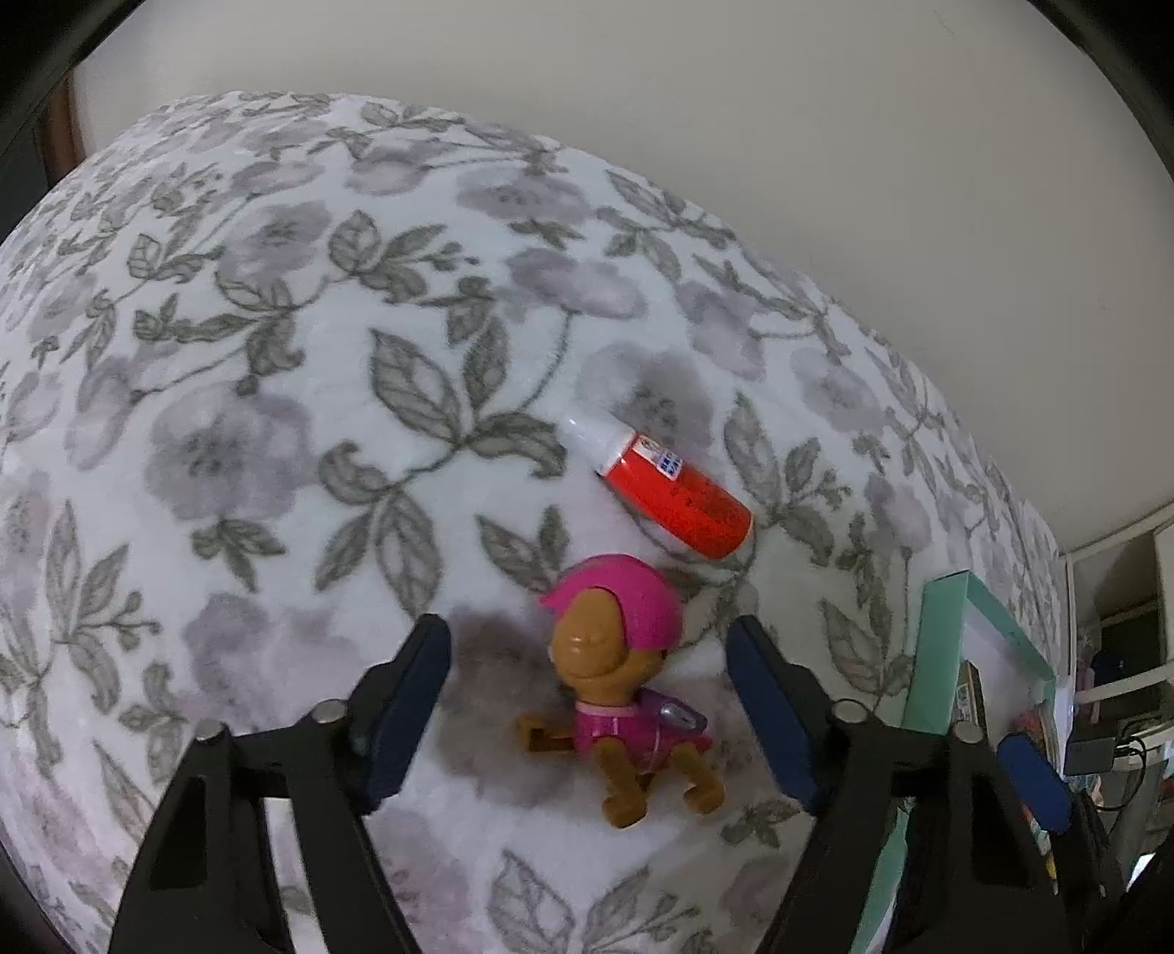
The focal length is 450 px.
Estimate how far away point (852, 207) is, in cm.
22.4
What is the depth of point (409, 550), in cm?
13.2
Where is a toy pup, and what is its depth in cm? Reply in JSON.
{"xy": [617, 614], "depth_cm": 10.9}
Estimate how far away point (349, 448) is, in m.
0.14
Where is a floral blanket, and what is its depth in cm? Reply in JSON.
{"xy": [299, 336], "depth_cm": 14.4}
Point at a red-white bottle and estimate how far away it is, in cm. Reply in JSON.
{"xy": [662, 485], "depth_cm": 14.6}
